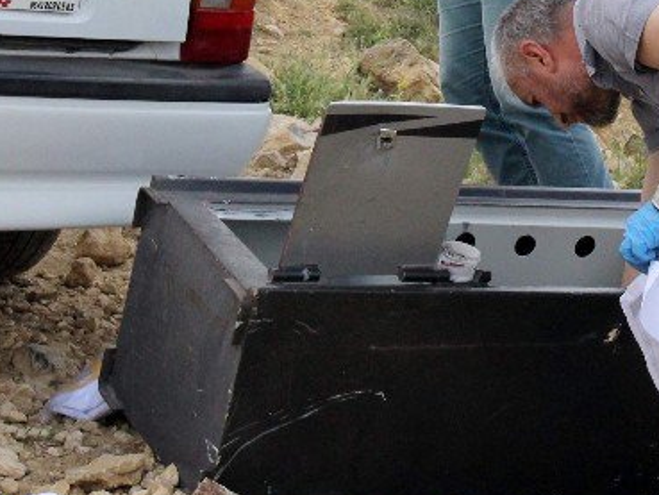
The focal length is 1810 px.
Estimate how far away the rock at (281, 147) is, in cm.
665.6
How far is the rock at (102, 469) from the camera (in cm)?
359.2
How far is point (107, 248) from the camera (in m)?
5.188
